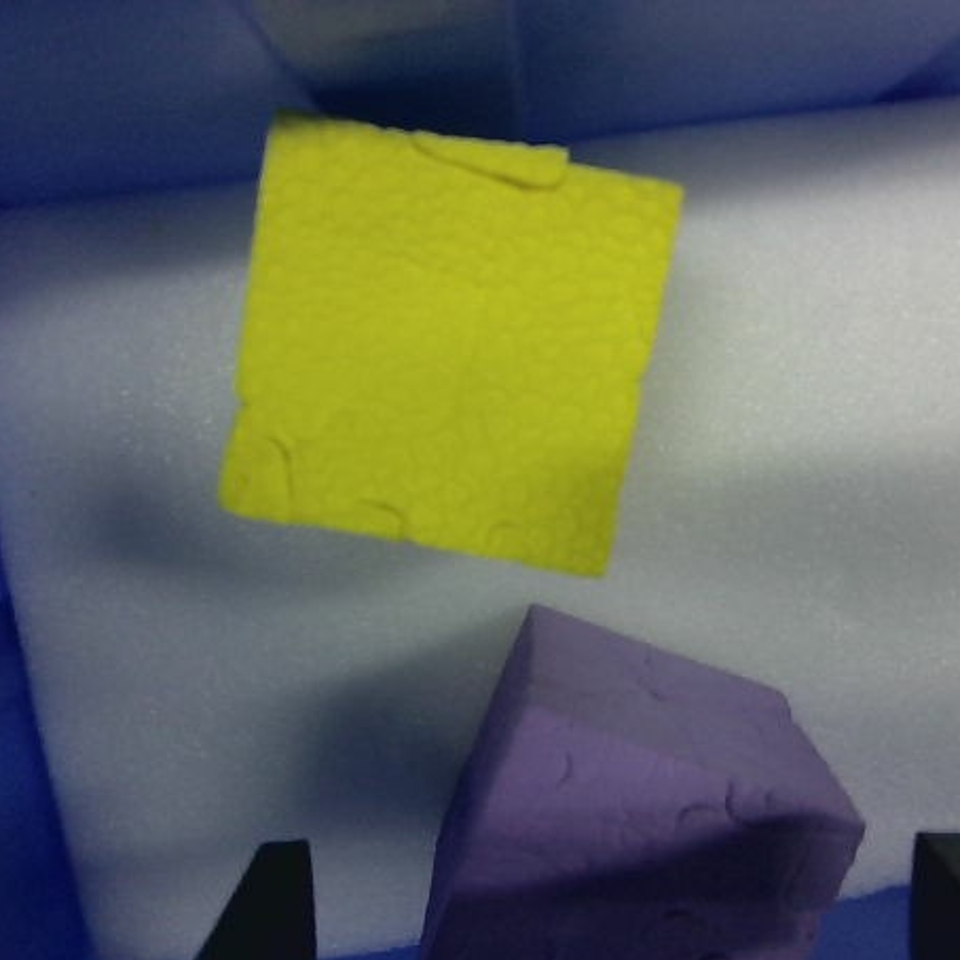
Estimate the distance between the camera and the purple block at x=650, y=827. Measure in m. Tell me briefly.
0.157 m, roughly.

how far away is the yellow block at x=449, y=349 from the camera in this shot
Measure in m. Tell me briefly.
The depth is 0.143 m.

Estimate, in the real 3D scene, the distance from the purple block at x=650, y=827 to the yellow block at x=449, y=349. Measure in m. Tell me briefly.
Around 0.082 m, point to point.

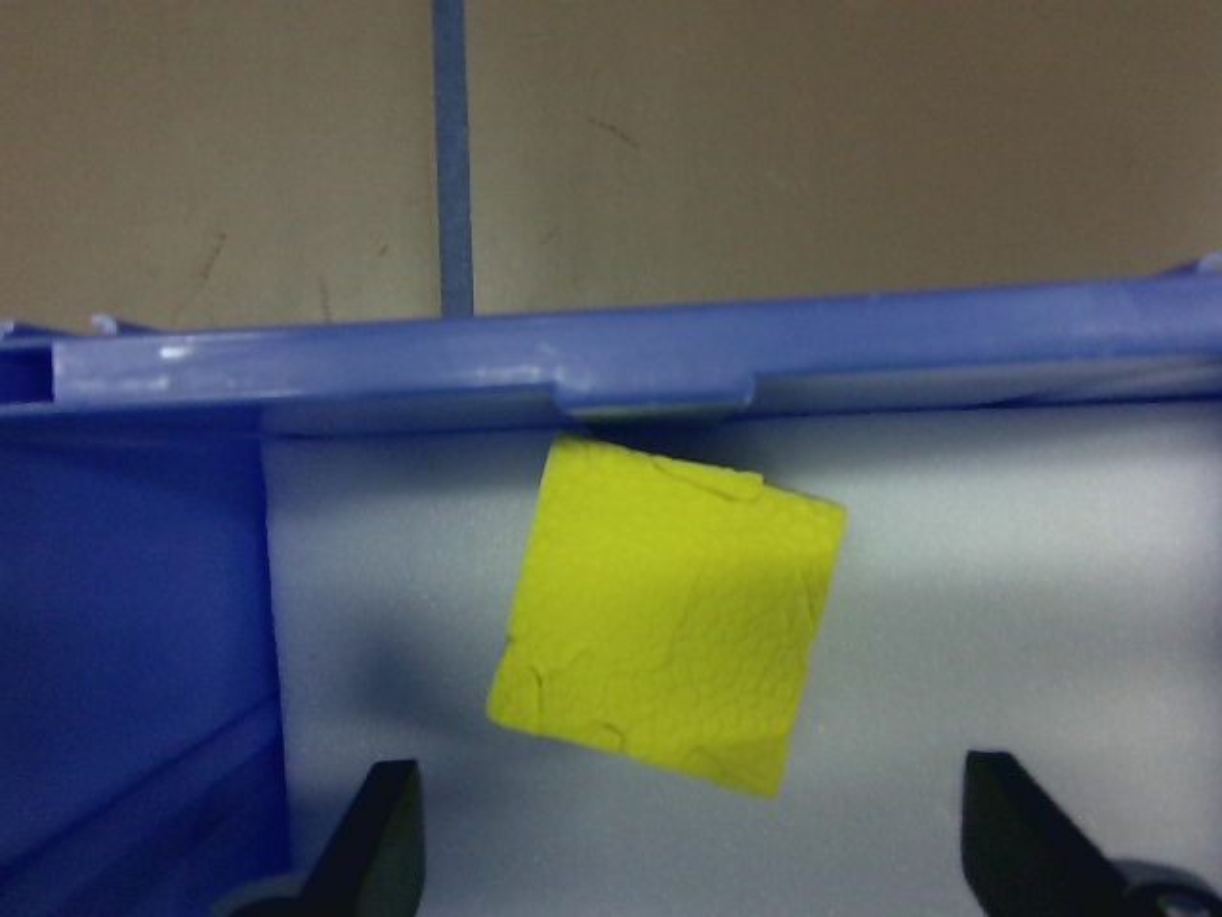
Estimate the distance between the camera and the yellow block. Measure in m. Tell me briefly.
0.175 m, roughly.

